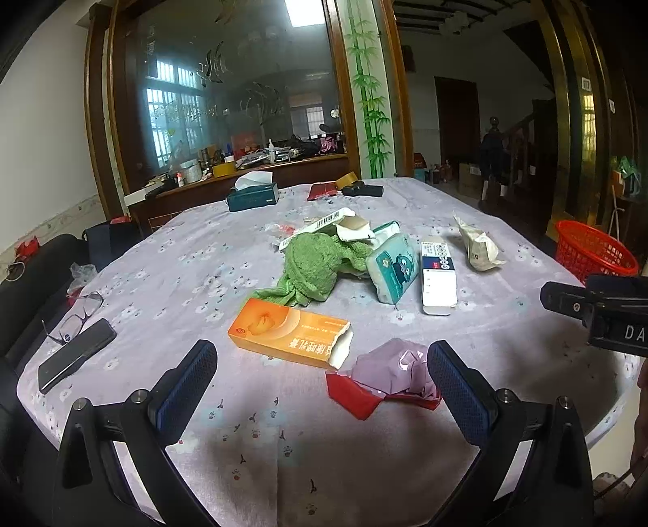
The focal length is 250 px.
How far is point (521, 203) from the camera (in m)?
2.140
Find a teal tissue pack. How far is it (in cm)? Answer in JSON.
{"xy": [393, 270], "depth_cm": 24.5}
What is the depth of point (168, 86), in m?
0.902
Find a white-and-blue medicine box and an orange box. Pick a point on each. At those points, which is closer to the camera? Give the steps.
White-and-blue medicine box: pixel (438, 280), depth ≈ 22.5 cm
Orange box: pixel (290, 339), depth ≈ 19.7 cm
Depths: 19.7 < 22.5
Closer: orange box
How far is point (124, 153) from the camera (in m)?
0.961
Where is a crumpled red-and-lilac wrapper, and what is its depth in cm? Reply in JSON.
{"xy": [389, 377], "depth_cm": 13.9}
